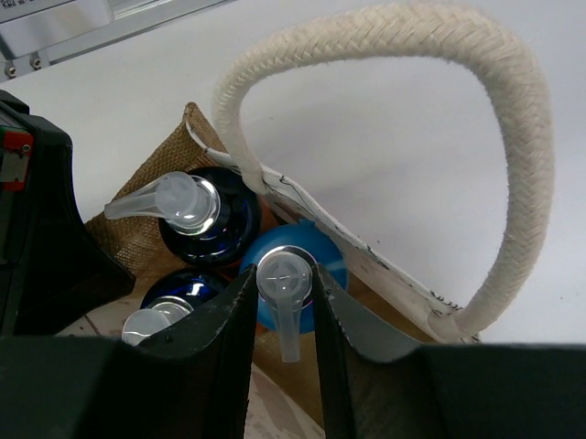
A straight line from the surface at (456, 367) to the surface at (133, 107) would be 381 millimeters long.
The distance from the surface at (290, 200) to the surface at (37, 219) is 109 millimeters.
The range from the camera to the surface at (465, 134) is 321 millimeters.
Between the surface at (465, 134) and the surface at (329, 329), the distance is 294 millimeters.
